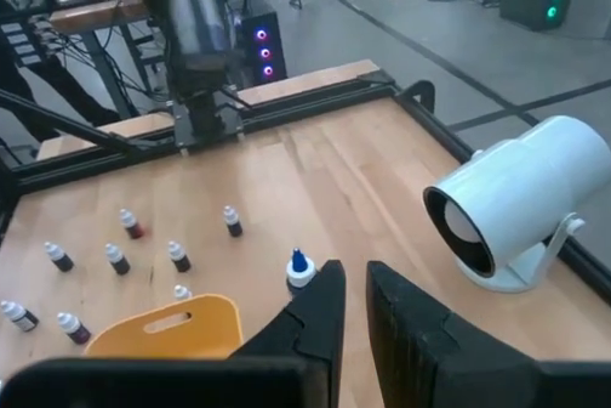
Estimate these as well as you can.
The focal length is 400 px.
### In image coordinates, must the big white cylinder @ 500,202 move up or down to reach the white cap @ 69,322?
down

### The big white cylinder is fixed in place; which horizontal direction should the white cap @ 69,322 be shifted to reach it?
right

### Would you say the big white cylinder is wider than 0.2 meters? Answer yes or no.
no

